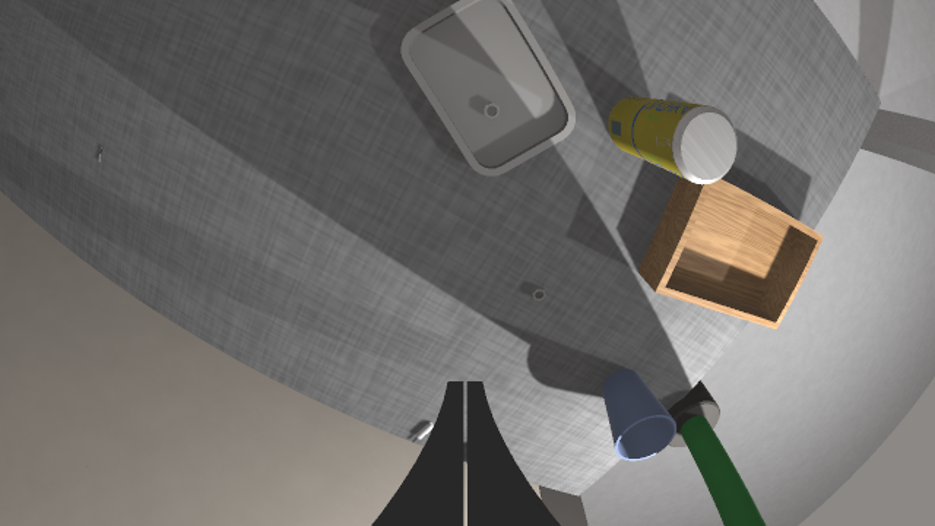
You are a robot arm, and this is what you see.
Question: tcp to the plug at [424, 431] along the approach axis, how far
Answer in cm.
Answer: Along where the gripper points, the separation between its tips and the plug at [424, 431] is 28.1 centimeters.

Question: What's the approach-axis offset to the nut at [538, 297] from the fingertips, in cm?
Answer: The approach-axis offset between the TCP and the nut at [538, 297] is 29.5 centimeters.

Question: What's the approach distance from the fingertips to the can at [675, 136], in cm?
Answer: The gripper's remaining advance to be level with the can at [675, 136] is 17.4 centimeters.

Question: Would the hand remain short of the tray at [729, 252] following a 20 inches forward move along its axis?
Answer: No.

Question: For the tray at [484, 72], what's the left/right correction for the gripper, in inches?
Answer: The left/right displacement of the tray at [484, 72] relative to the tool tip is 0.7 inches right.

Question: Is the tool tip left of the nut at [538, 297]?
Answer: Yes.

